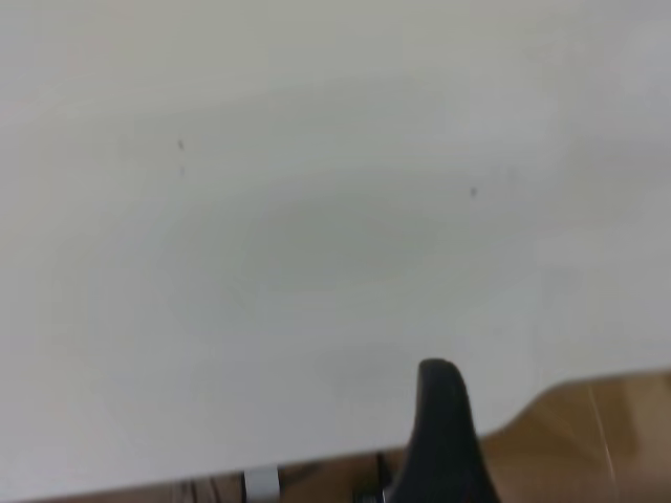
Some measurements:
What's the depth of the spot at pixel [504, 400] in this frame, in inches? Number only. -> 16.0
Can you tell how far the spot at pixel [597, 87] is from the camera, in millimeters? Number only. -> 465
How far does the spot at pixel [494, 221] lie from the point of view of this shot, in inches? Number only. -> 17.3
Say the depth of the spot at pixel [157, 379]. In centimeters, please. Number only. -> 41.9
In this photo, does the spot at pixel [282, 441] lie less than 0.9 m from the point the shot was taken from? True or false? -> true
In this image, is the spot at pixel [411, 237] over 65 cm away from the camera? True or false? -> false
